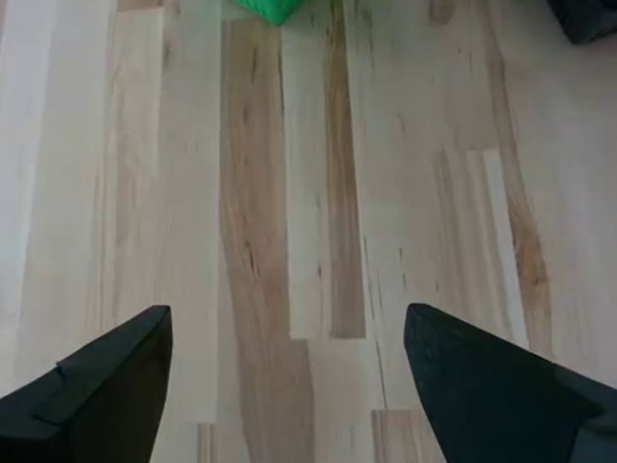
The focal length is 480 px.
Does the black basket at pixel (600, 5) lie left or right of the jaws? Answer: right
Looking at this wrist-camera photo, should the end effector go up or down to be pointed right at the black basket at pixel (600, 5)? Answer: up
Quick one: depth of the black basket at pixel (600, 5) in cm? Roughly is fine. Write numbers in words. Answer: twenty-six centimetres
